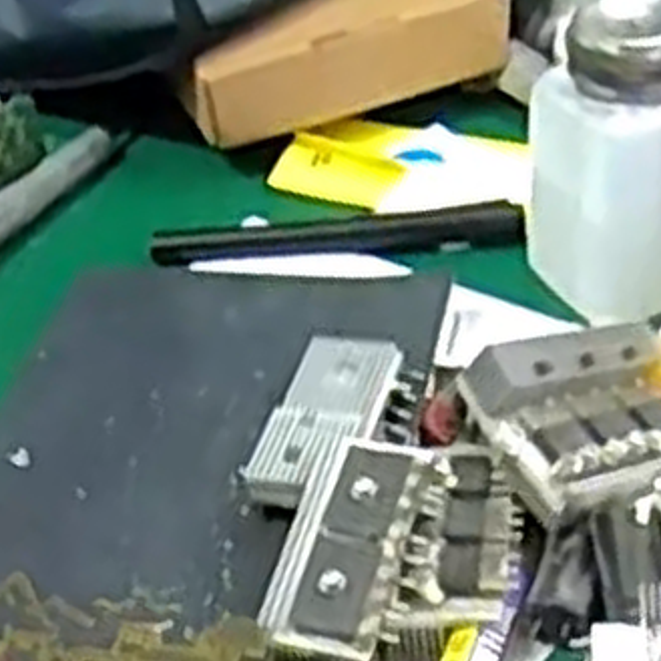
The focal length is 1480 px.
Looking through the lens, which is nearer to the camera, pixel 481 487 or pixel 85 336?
pixel 481 487

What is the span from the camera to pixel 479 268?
55.2 cm

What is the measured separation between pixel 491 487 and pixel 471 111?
0.805ft

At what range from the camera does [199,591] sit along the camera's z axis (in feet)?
1.366

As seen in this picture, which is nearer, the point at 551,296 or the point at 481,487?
the point at 481,487

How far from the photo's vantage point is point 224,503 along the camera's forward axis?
444 millimetres

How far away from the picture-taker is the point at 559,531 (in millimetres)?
413

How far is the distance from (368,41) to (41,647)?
0.305 m

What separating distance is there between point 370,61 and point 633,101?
163 millimetres

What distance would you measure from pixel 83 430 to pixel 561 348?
15.6cm

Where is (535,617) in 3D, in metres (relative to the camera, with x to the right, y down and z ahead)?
(0.056, 0.078, 0.401)

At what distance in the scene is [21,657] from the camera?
0.401 m

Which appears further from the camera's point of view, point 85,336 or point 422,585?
point 85,336

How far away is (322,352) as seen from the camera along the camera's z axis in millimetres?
475

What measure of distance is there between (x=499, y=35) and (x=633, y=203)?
0.163 metres

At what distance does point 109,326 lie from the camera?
522 millimetres

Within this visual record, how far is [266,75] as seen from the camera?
603mm

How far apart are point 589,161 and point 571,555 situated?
0.456 ft

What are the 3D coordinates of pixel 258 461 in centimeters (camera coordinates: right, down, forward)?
(-2.1, 3.9, 43.5)

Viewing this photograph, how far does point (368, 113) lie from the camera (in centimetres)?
62.6

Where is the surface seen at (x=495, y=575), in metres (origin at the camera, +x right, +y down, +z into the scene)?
(0.044, 0.066, 0.396)
